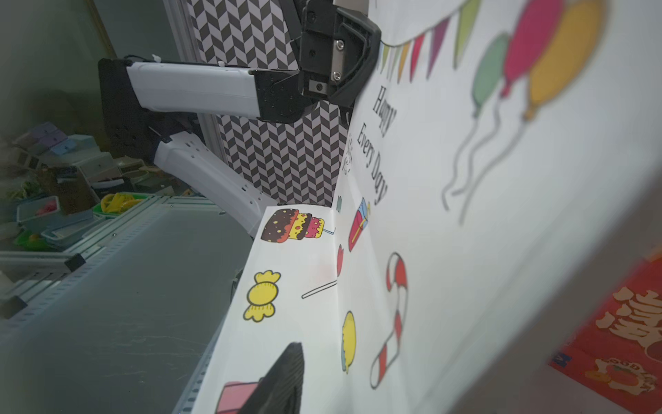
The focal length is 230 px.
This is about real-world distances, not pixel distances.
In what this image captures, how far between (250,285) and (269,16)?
60.2cm

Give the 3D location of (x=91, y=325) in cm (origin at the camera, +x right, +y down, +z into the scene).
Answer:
(-44.7, 17.6, 40.3)

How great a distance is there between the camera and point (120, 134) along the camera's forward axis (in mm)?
339

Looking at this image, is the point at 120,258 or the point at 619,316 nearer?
the point at 619,316

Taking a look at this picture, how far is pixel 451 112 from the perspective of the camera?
63mm

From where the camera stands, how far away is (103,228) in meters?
0.617

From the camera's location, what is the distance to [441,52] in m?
0.071

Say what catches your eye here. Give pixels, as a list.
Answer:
- white paper bag [519, 214]

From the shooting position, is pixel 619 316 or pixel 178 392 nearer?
pixel 619 316

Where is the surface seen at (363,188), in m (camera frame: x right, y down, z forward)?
(0.012, -0.018, 0.164)

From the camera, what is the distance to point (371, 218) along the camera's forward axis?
132mm

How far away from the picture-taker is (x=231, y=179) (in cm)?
37.8

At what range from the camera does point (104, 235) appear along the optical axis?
1.957ft

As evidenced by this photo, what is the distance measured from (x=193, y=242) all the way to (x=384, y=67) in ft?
2.015

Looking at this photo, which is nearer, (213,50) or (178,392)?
(178,392)

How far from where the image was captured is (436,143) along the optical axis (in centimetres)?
6.7

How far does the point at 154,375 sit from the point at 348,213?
39.5cm

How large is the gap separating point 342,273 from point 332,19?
0.192 meters
